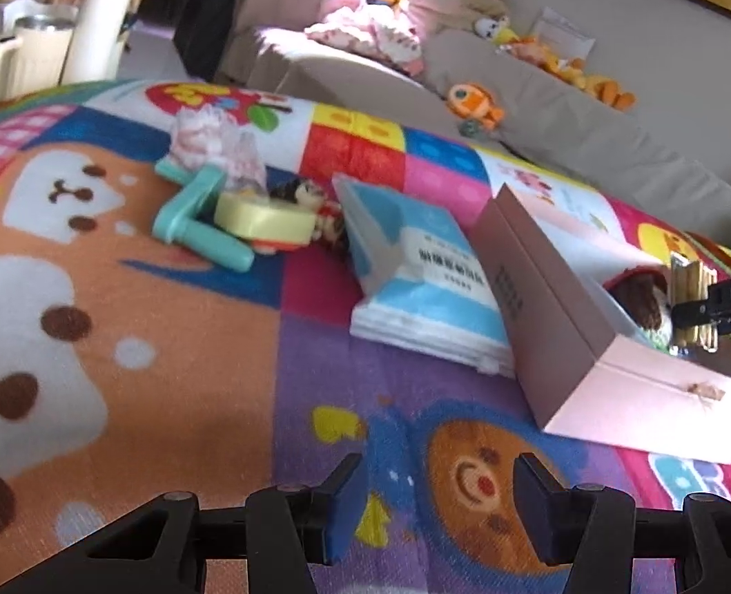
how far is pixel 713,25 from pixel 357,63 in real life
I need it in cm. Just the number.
117.0
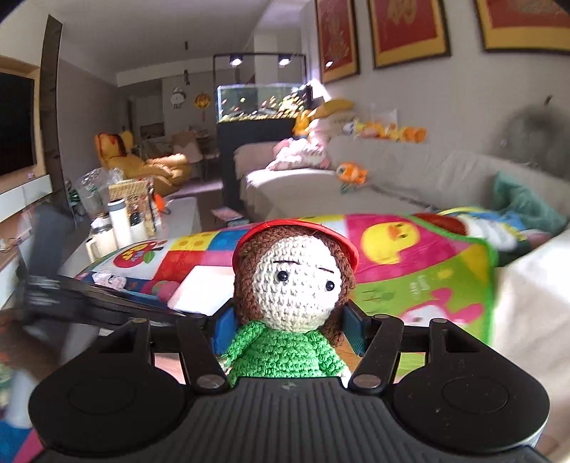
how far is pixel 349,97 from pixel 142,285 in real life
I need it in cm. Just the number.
209.9
